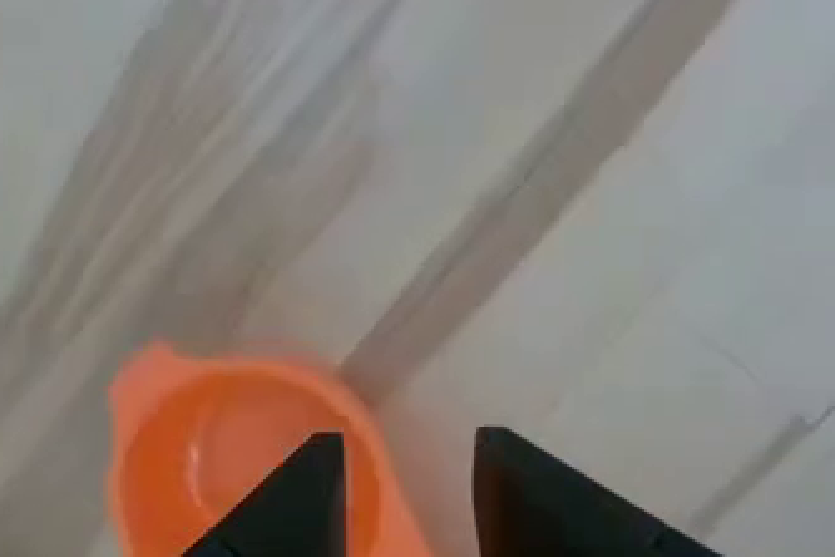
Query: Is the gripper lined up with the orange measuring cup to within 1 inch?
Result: no
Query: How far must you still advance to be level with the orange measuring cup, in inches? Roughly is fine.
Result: 4 inches
